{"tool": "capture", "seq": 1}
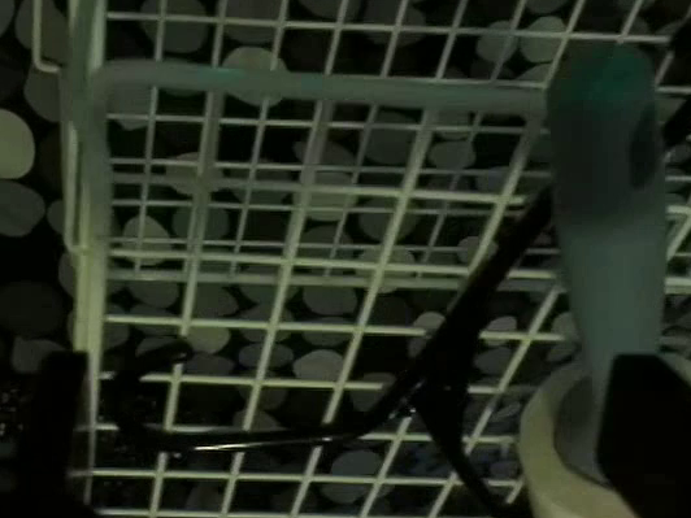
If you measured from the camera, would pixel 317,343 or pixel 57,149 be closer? Should be pixel 57,149.
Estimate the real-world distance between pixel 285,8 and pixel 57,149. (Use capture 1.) The distance is about 185 mm.
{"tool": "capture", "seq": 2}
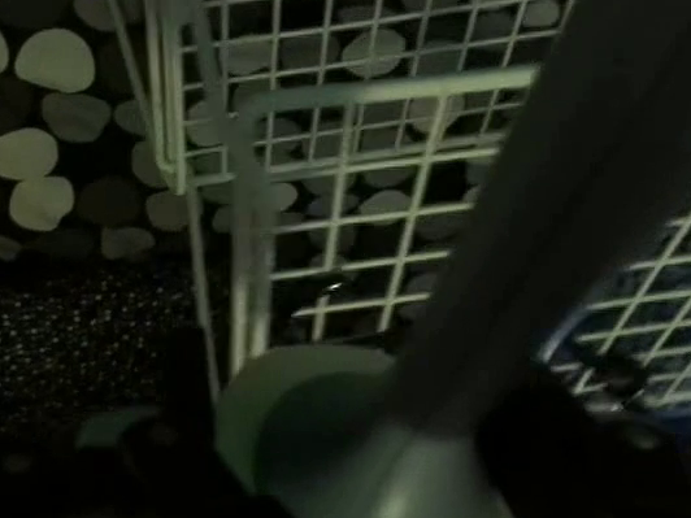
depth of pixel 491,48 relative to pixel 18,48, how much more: Roughly 114 mm farther from the camera.
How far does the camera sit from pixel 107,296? It's roughly 779 mm from the lens.
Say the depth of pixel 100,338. Somewhere near 775 mm.
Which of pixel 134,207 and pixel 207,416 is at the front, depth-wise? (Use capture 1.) Pixel 134,207.
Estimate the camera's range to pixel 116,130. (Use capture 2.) 723 mm.
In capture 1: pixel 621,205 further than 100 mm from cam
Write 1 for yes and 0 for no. 1
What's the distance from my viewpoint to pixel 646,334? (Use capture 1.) It's about 242 mm away.
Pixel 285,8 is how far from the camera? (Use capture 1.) Approximately 577 mm.
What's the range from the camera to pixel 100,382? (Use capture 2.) 785 mm or so.
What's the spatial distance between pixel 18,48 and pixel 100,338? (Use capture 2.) Around 255 mm, point to point.
